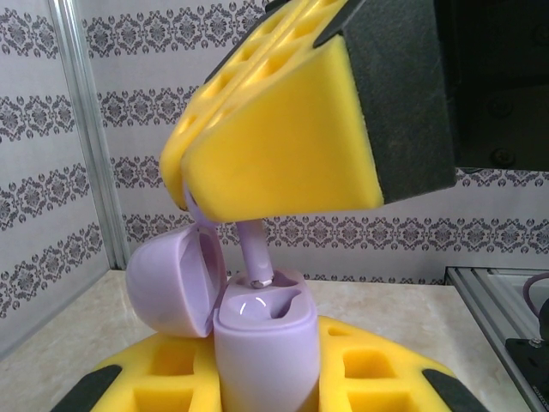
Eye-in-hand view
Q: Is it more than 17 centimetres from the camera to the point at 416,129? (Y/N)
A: N.
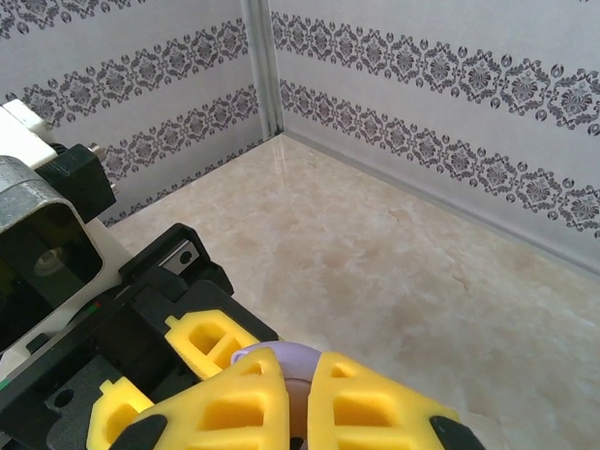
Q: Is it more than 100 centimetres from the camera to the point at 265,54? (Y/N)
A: N.
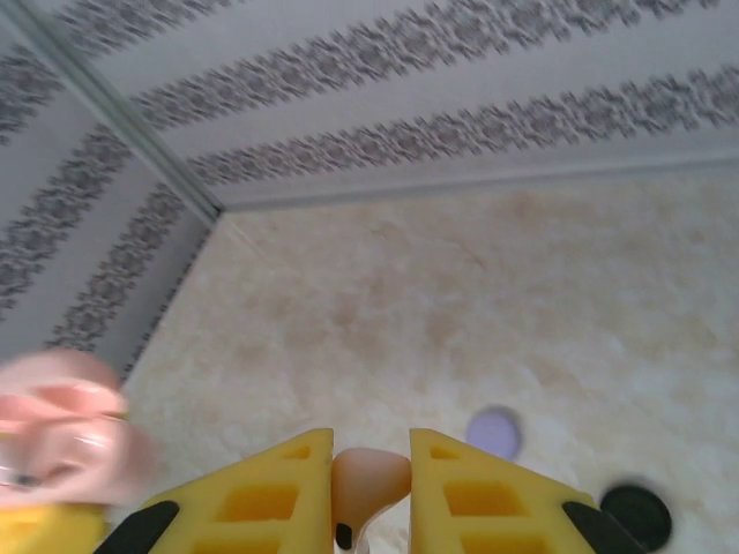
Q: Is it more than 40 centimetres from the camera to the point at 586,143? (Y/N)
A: Y.
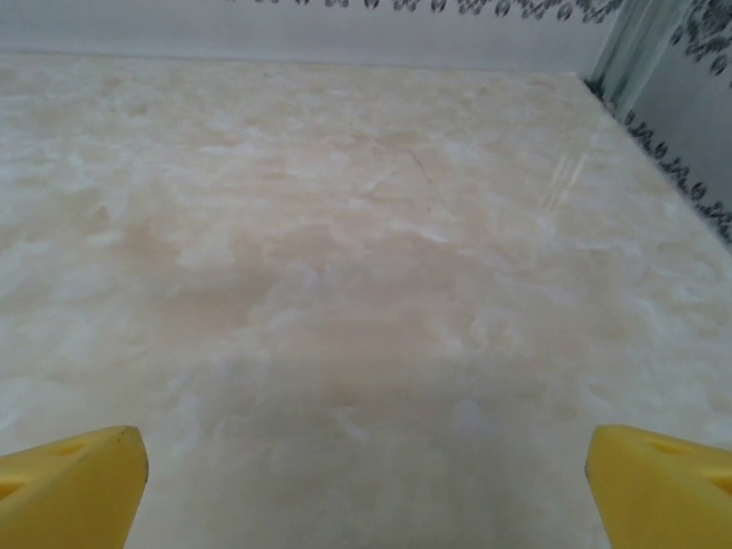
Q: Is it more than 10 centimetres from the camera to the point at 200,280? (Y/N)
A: Y.
